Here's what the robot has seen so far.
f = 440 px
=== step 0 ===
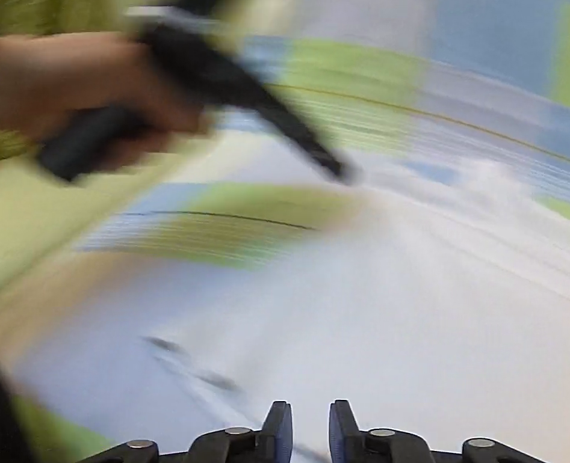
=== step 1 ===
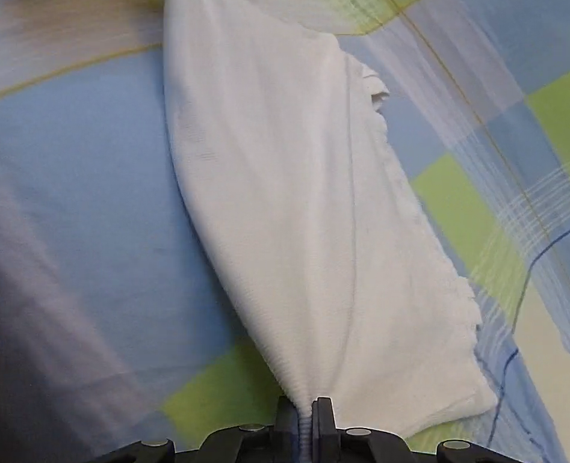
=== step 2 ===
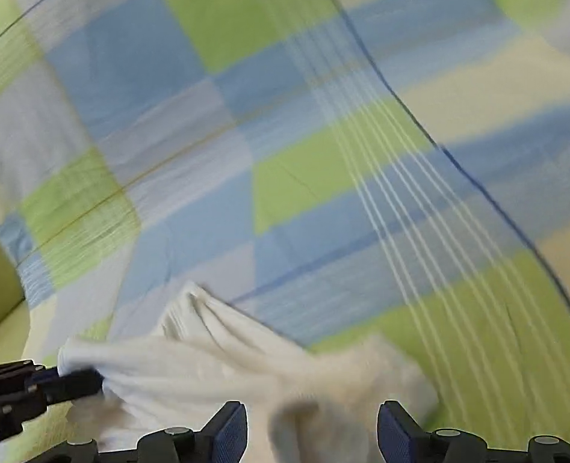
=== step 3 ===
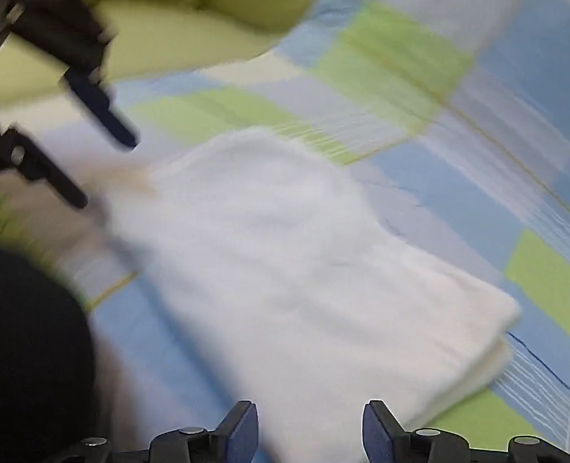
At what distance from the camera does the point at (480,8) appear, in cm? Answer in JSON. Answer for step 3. {"value_cm": 46.4}
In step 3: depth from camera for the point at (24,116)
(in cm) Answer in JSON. {"value_cm": 32.3}
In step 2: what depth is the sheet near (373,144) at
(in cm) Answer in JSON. {"value_cm": 38.7}
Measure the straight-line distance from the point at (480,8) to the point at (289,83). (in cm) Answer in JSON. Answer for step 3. {"value_cm": 26.0}
